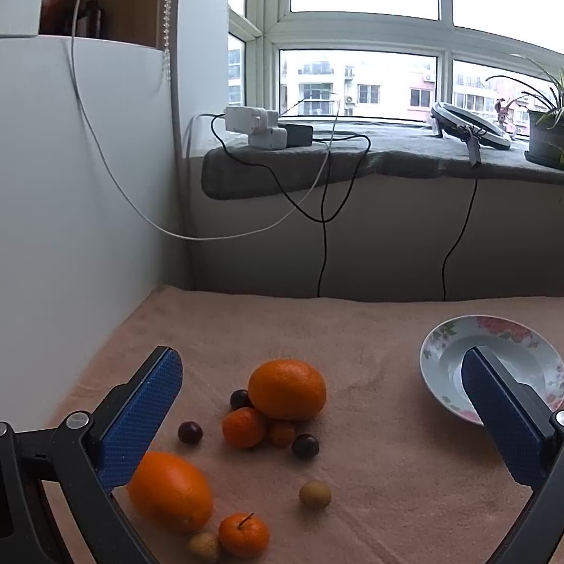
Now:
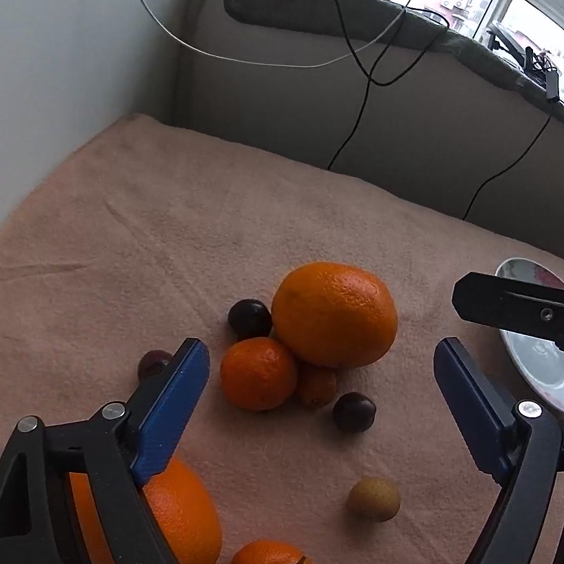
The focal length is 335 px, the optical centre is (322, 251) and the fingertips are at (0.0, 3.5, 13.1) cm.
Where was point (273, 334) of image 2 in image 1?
[250, 405]
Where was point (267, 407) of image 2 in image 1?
[248, 445]
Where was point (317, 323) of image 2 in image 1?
[264, 393]
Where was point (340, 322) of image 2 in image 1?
[274, 390]
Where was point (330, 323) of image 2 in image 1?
[270, 392]
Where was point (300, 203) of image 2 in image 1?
[279, 326]
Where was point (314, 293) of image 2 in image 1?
[261, 376]
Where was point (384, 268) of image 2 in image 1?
[339, 356]
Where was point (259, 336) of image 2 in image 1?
[243, 407]
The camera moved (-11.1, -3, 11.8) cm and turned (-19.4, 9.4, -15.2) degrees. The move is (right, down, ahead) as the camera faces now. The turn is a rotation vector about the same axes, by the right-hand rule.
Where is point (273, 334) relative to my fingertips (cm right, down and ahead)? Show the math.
In image 1: (250, 405)
Lens distortion: too large to triangulate
Estimated depth ≈ 18.9 cm
Right of the camera = (x - centre x) · depth / focal length = (273 - 322) · 18.9 / 335 = -2.8 cm
Down from the camera = (y - centre y) · depth / focal length = (334 - 251) · 18.9 / 335 = 4.7 cm
From the fingertips = (right, down, depth) - fingertips = (-2.8, 4.7, 18.9) - (0.0, 3.5, 13.1) = (-2.8, 1.2, 5.8) cm
Would closing now pinch that exact spot? no
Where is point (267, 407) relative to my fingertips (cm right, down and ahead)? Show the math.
In image 1: (248, 445)
Lens distortion: too large to triangulate
Estimated depth ≈ 15.7 cm
Right of the camera ≈ -2.8 cm
Down from the camera ≈ 8.0 cm
From the fingertips = (right, down, depth) - fingertips = (-2.8, 8.0, 15.7) - (0.0, 3.5, 13.1) = (-2.8, 4.5, 2.6) cm
Would closing now pinch that exact spot? no
